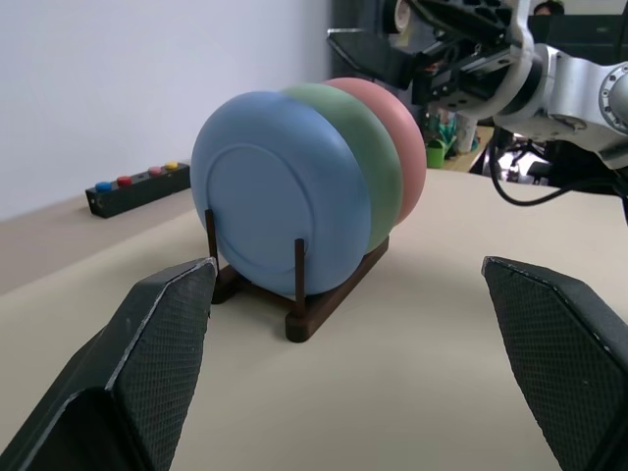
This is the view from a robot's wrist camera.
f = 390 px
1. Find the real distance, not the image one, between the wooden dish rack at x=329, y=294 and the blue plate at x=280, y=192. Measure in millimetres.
119 mm.
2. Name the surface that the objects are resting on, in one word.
Table
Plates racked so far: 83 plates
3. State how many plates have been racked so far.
So far, 83 plates have been racked.
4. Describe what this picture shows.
Blue, green and pink plates stand in a dark brown rack on a pale tabletop, with a robot arm behind them and a black box with colored buttons off to the left.
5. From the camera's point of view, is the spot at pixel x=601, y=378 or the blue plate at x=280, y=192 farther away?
The blue plate at x=280, y=192.
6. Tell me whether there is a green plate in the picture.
Yes, there is a green plate in the picture.
